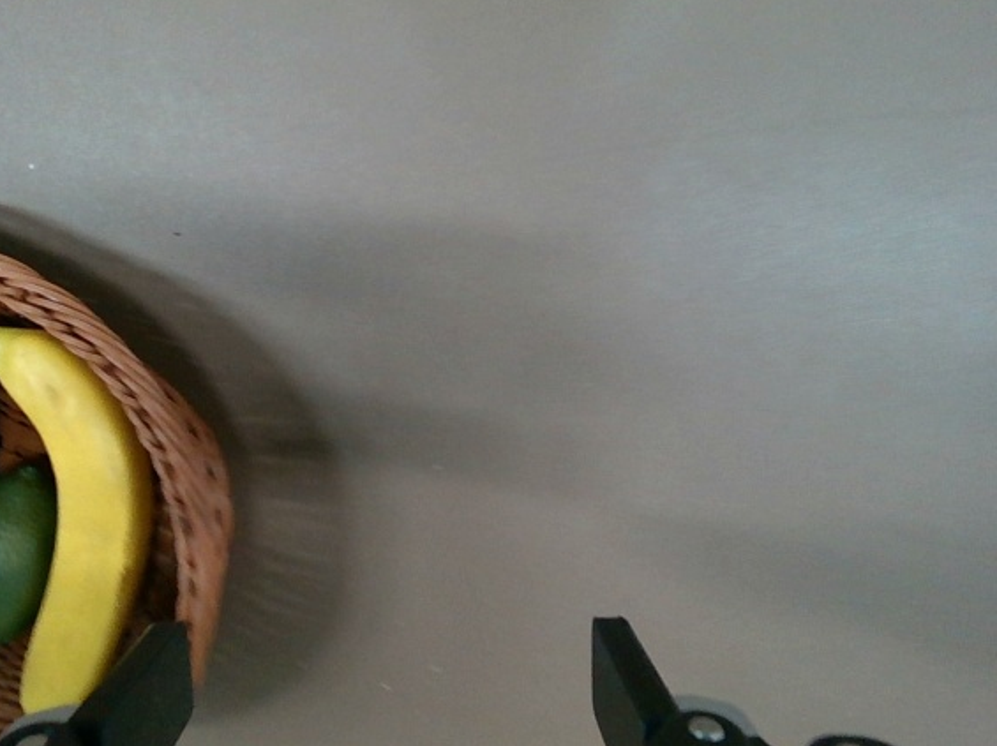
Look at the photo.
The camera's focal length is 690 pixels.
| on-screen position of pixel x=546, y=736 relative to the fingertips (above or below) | below |
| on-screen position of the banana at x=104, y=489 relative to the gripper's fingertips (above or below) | above |
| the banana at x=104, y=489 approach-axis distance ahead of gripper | 13cm |
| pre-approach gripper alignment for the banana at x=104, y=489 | left by 13cm, up by 0cm |
